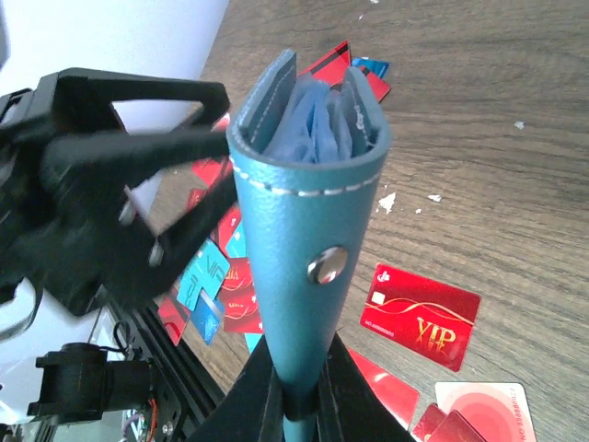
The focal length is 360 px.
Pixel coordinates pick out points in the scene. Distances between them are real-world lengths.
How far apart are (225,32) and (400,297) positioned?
22.74 inches

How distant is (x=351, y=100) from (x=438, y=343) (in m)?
0.231

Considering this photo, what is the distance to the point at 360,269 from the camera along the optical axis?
314 mm

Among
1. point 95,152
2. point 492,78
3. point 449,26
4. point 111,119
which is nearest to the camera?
point 95,152

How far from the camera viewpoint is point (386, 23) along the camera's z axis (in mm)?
365

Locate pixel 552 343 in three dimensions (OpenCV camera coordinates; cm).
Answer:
(15.1, 7.1, 20.7)

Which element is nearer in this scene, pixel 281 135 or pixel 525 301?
pixel 281 135

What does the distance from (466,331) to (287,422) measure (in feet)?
0.645

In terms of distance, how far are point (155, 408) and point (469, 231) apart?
0.446 m

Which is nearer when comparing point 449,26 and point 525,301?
point 525,301

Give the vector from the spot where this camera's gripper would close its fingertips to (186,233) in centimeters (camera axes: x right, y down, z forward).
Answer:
(-4.4, -2.9, 4.7)

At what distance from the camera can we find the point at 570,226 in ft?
0.704

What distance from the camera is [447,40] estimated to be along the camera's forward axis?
30.9 cm

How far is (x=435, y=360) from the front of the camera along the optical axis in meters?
0.250

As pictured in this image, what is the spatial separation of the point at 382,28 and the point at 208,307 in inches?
15.05

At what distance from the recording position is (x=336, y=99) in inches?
2.88

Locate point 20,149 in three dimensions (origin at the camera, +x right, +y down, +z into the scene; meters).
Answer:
(-0.096, -0.025, 0.125)

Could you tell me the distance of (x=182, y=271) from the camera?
0.142 m

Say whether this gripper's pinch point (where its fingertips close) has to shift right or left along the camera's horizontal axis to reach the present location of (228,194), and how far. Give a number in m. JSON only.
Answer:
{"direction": "left", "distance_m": 0.027}

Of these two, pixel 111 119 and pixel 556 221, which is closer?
pixel 111 119

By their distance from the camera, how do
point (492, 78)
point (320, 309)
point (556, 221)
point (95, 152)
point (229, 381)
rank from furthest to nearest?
point (229, 381) > point (492, 78) > point (556, 221) > point (95, 152) > point (320, 309)

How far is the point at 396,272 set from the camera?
28.9cm

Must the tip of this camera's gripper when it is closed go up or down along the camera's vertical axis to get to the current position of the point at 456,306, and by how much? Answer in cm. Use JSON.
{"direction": "down", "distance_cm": 2.5}

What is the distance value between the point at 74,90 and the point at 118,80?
20 millimetres

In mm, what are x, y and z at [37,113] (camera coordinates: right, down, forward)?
(-95, -40, 132)

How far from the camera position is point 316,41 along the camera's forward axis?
443mm

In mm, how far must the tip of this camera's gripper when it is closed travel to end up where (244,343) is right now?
324
